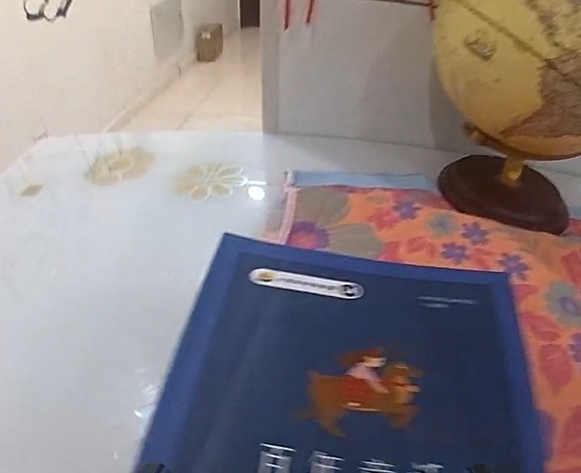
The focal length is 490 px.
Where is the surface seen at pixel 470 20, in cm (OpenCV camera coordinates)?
(13.2, -17.3, 33.0)

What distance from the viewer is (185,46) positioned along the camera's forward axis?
3.25m

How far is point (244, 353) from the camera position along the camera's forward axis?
0.21m

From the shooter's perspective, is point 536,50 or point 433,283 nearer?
point 433,283

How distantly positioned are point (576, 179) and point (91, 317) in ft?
1.82

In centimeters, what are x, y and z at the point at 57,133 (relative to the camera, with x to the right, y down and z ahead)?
(-99.6, -49.0, 191.0)

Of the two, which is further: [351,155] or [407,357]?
[351,155]

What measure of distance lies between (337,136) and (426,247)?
0.782 feet

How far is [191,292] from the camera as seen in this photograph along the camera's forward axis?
0.35 meters

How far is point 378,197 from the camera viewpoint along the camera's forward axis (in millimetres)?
428

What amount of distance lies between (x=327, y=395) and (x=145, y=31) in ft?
9.38

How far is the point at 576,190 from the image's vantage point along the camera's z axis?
1.654 ft

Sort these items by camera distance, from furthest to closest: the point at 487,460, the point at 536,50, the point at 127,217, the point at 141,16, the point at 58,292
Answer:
the point at 141,16 > the point at 127,217 > the point at 58,292 > the point at 536,50 > the point at 487,460

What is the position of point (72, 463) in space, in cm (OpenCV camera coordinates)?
(-12.8, 12.3, 23.5)

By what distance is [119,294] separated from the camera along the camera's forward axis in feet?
1.15

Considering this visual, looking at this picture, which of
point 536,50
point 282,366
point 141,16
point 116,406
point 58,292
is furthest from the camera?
point 141,16

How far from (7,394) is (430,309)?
27.3 centimetres

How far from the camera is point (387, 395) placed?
7.73 inches

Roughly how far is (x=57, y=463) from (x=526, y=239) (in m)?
0.39

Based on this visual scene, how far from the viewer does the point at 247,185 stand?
477mm

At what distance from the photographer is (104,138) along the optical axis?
591 millimetres

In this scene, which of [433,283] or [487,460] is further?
[433,283]

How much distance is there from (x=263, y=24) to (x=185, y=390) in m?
0.43
